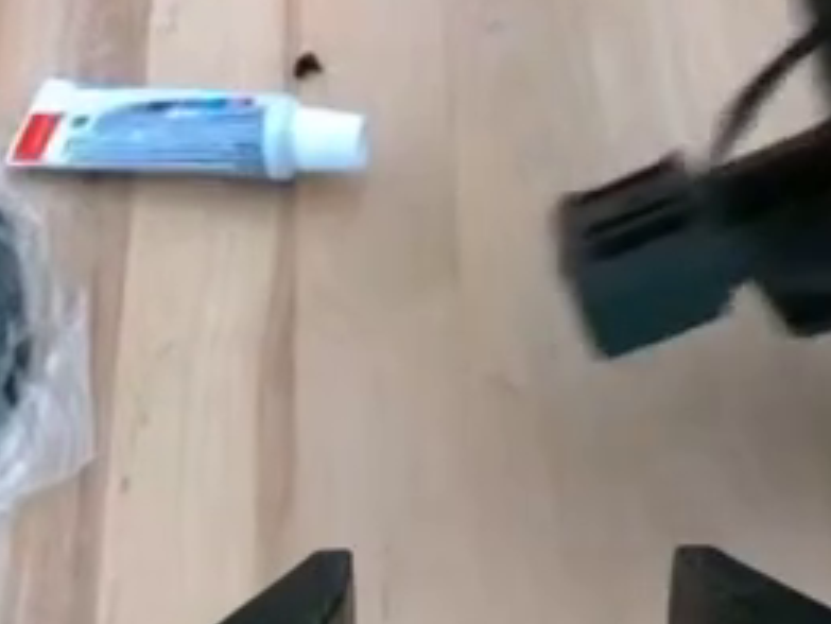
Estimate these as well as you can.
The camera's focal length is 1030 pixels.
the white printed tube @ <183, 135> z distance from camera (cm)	29
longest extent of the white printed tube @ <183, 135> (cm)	10
